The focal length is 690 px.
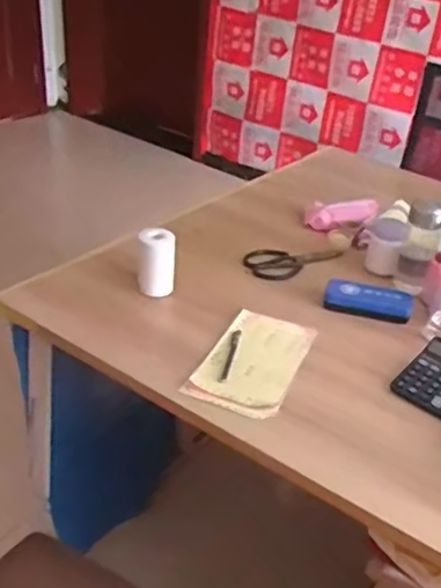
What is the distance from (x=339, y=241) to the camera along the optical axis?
1.425 metres

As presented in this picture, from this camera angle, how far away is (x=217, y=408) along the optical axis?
0.980 metres

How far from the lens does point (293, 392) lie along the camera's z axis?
1027mm

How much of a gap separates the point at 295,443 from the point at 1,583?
518mm

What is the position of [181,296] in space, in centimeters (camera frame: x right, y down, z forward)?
(-7.1, 0.8, 126.7)

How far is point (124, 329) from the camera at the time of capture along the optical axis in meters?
1.260

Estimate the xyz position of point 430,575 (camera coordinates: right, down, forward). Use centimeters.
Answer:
(27.9, 37.5, 87.8)

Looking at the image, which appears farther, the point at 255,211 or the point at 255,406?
the point at 255,211

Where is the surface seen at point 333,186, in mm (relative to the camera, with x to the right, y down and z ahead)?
(285, -263, 1756)

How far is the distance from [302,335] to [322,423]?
213mm

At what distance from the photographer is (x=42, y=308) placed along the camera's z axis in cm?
120.1

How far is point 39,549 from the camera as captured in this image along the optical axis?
3.642 feet

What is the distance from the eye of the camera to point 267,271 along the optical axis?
133.4cm

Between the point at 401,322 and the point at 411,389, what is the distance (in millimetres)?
203

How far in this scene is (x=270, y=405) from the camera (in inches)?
39.39

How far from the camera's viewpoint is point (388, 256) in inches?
52.08

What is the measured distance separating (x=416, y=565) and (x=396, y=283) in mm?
575

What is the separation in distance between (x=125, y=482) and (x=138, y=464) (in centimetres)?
6.9

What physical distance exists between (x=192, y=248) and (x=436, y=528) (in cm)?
68.3
